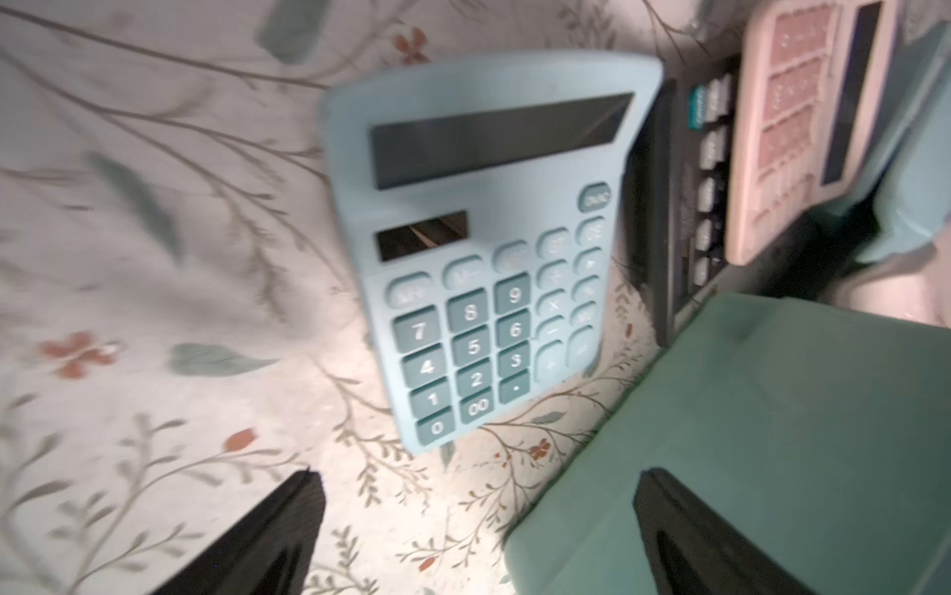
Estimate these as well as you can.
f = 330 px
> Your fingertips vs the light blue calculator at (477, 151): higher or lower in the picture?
Lower.
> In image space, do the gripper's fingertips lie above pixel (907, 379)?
No.
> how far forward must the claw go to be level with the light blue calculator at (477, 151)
2.0 inches.
